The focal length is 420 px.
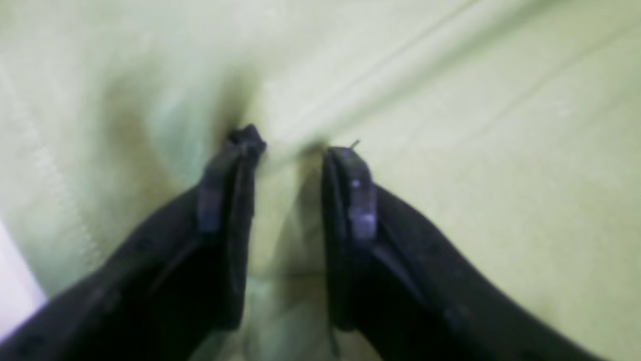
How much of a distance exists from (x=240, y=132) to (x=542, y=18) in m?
0.088

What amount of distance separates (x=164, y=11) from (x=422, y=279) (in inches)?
3.77

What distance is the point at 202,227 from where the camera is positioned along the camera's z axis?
3.20 inches

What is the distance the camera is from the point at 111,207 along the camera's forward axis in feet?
0.355

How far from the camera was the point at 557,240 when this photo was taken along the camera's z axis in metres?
0.114

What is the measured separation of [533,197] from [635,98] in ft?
0.133

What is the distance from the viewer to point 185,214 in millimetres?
86

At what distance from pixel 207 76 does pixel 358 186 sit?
0.180ft

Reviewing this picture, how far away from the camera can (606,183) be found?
11.9 centimetres

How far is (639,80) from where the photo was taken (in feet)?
0.400

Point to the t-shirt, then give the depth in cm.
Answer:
(483, 154), 11.5 cm

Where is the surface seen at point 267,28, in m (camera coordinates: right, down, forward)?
(-0.014, -0.040, 0.114)

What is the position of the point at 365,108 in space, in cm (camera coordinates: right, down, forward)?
(1.1, -1.9, 11.3)

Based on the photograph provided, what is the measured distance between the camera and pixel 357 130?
0.371 ft

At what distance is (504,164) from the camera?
0.376ft
